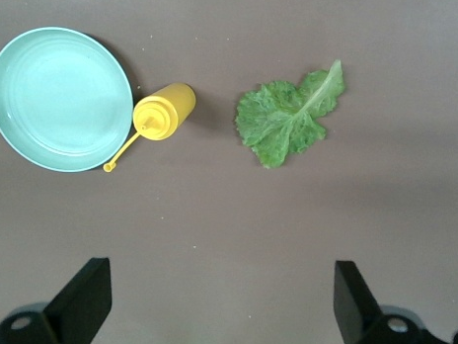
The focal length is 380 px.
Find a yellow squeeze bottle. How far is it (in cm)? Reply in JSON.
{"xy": [160, 113], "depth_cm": 38.6}
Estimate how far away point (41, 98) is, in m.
0.534
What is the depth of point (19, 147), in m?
0.533
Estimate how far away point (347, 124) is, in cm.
54.0
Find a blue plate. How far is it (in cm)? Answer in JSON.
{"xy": [58, 91], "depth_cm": 53.2}
